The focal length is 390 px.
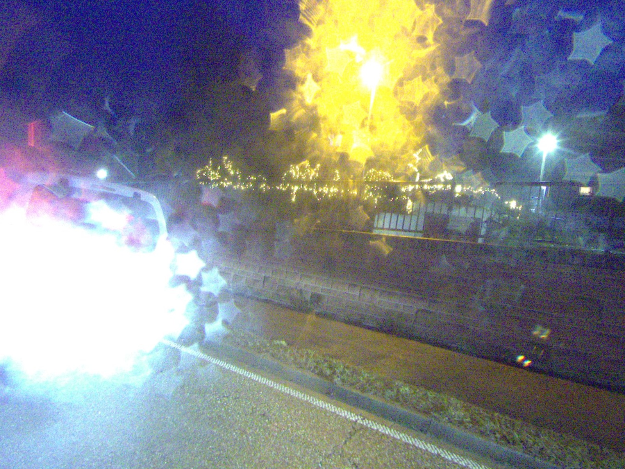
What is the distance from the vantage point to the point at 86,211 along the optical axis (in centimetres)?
374

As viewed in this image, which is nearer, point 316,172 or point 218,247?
point 218,247

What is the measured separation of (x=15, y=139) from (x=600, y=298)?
7.05 m

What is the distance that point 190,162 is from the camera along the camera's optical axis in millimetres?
36088

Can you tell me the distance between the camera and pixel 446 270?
6.45m

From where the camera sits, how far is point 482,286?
240 inches

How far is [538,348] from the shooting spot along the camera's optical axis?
18.2ft

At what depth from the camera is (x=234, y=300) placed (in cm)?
886

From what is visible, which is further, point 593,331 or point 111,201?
point 593,331

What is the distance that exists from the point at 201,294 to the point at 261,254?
1600 mm

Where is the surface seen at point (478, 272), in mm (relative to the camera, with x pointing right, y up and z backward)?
(2701, -593, -6167)

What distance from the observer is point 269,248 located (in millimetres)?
8653

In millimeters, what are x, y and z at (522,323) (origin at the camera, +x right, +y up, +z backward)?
(3193, -1293, -5721)

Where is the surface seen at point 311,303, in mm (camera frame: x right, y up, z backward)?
(-24, -1355, -7817)

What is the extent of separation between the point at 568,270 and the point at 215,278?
730cm

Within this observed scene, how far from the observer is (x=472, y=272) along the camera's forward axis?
20.3 feet

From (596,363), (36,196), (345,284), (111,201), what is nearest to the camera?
(36,196)

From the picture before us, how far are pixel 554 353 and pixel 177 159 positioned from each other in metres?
38.8

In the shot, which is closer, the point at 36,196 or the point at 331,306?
the point at 36,196

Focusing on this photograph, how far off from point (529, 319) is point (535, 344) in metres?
0.35

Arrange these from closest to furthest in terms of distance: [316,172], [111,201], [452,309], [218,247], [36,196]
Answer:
[36,196] → [111,201] → [452,309] → [218,247] → [316,172]

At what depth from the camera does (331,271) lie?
7.68m

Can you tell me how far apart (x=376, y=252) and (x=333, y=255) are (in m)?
0.92
